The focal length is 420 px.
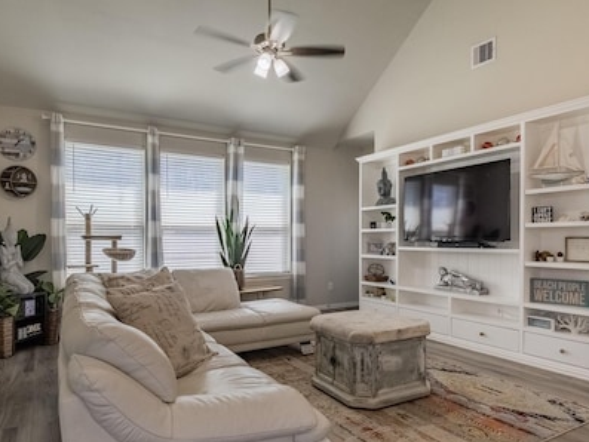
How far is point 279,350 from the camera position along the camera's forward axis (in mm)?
4158

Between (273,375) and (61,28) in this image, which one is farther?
(61,28)

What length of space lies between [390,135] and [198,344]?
173 inches

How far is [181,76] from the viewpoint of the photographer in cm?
518

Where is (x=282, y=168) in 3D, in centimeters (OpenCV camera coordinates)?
(-16, -79, 674)

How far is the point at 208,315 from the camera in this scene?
381 centimetres

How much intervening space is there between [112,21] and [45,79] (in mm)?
1096

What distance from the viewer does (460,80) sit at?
4852 millimetres

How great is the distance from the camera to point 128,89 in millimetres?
5255

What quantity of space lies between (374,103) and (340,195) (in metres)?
1.63

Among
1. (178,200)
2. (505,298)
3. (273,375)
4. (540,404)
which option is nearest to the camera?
(540,404)

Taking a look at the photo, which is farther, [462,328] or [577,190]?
[462,328]

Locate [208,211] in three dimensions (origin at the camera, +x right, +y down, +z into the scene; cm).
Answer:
(-119, -11, 610)

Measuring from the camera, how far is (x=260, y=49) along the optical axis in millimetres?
3317

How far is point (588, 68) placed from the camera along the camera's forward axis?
367cm

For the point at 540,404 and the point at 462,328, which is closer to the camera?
the point at 540,404

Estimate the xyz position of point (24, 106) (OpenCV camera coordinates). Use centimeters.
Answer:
(-304, -127, 518)

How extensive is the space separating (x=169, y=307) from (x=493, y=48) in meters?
4.20

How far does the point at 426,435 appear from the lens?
2.25 meters

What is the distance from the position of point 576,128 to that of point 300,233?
3.86 meters

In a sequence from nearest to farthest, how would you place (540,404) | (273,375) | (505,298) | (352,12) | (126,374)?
1. (126,374)
2. (540,404)
3. (273,375)
4. (505,298)
5. (352,12)

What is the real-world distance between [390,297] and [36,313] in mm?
4044

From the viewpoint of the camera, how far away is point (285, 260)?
21.8 ft
